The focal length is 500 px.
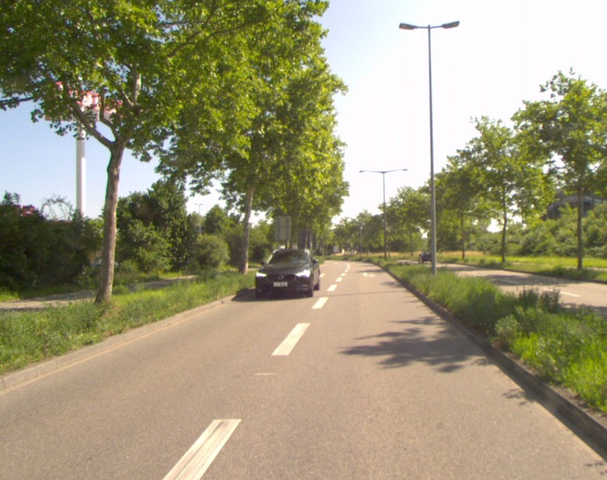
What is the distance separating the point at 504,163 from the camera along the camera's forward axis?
36.8m

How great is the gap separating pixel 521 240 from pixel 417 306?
62.7m

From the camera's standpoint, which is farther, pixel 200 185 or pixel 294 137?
pixel 200 185

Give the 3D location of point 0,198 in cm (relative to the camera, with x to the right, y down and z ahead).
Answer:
(-1170, -157, 2098)

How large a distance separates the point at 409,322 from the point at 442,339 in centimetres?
208

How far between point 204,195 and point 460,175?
21742 millimetres

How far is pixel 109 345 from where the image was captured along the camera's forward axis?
351 inches

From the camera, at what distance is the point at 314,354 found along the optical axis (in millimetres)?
8086

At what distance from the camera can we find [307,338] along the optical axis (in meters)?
9.54

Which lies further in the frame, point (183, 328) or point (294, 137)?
point (294, 137)

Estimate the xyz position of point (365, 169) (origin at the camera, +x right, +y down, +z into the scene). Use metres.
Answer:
(6.97, -7.54, 53.58)

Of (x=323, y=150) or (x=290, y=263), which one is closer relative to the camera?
(x=290, y=263)

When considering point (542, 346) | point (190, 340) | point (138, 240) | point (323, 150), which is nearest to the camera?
point (542, 346)

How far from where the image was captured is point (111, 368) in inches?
304

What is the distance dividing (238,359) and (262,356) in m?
0.41

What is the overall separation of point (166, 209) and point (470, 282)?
25.6 metres

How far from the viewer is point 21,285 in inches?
810

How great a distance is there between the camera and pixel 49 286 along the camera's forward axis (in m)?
22.7

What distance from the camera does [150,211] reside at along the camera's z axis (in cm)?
3580

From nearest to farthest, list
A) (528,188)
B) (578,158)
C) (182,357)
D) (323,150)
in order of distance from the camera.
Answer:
(182,357) → (578,158) → (323,150) → (528,188)

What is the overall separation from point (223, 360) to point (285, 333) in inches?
102

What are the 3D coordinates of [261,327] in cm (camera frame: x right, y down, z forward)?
(-87, 194, 1116)

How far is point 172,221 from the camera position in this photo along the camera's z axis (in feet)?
116
